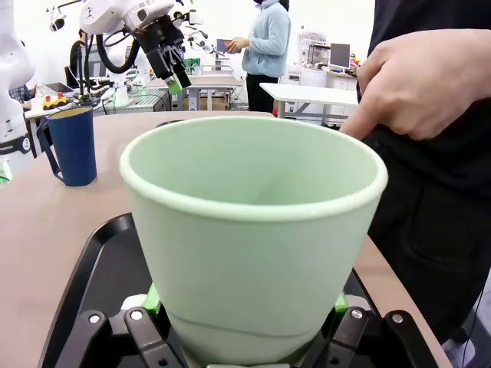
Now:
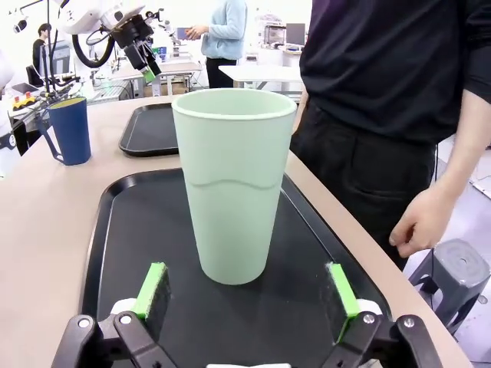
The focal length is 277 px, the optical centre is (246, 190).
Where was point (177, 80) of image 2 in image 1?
[218, 94]
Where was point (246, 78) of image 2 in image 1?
[288, 98]
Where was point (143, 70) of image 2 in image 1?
[167, 80]
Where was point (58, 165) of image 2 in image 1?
[58, 184]
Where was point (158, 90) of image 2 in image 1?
[195, 104]
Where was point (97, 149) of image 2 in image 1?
[106, 169]
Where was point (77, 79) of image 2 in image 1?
[111, 84]
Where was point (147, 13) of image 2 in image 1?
[176, 13]
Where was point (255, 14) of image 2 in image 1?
[300, 32]
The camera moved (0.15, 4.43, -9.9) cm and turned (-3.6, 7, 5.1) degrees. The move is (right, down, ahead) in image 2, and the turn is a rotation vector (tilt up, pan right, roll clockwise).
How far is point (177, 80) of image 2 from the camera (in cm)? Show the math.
Same point in image 1: (218, 94)
Lens distortion: too large to triangulate
Estimated depth: about 354.1 cm
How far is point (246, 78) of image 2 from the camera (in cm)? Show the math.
Same point in image 1: (288, 98)
Lens distortion: too large to triangulate
Estimated depth: about 130.5 cm
